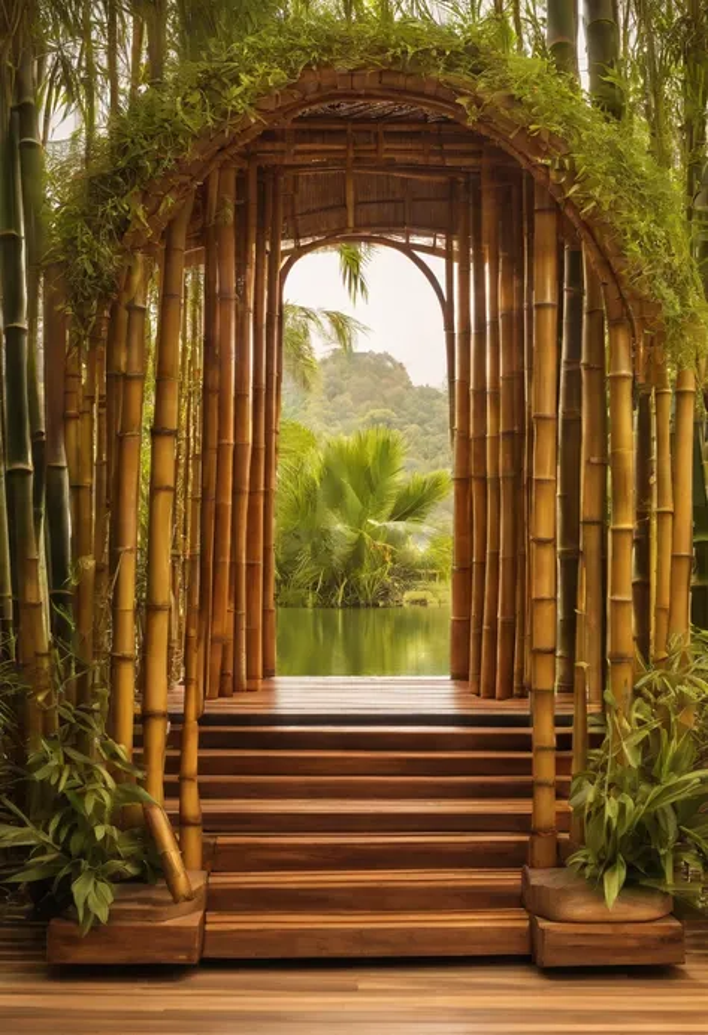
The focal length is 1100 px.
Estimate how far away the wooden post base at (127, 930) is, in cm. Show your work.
Opposite edges: (49, 922), (204, 921)
Actual size ≈ 37.0 cm
Size in pixels = √((204 - 49)² + (922 - 921)²) = 155 px
Depth = focal length · actual size / size in pixels = 1100 · 37.0 / 155 = 262.6 cm
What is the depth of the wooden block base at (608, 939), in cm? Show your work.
Opposite edges: (530, 943), (685, 942)
Actual size ≈ 36.9 cm
Size in pixels = √((685 - 530)² + (943 - 942)²) = 155 px
Depth = focal length · actual size / size in pixels = 1100 · 36.9 / 155 = 261.9 cm
